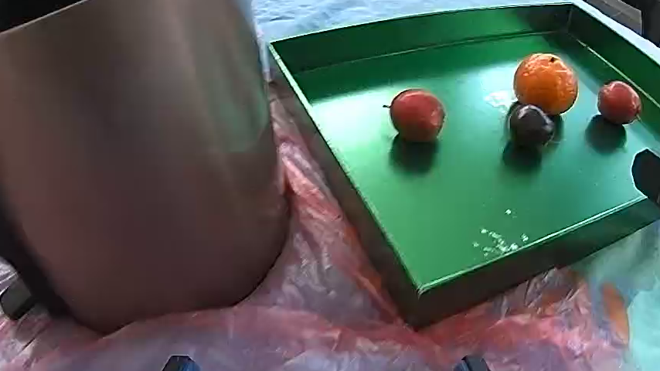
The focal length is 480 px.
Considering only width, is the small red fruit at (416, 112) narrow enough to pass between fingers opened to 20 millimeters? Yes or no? No
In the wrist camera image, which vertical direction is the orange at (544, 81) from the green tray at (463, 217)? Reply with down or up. Up
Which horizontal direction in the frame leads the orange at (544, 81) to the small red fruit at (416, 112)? Left
